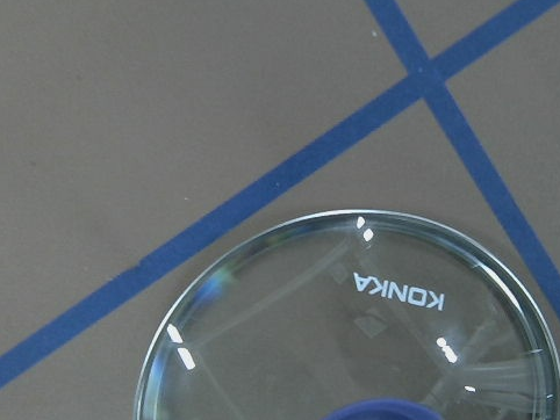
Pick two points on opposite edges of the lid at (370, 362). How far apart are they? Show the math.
Actual span ≈ 17.4 cm
Opposite edges: (145, 362), (557, 362)
Span in pixels = 557 - 145 = 412 px
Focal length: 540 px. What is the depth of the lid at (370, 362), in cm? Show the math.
Depth = focal length · actual span / span in pixels = 540 · 17.4 / 412 = 22.8 cm
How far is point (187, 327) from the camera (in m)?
0.219
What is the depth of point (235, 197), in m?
0.212
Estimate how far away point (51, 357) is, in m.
0.212
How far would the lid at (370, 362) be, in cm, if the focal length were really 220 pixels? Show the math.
Depth = focal length · actual span / span in pixels = 220 · 17.4 / 412 = 9.3 cm
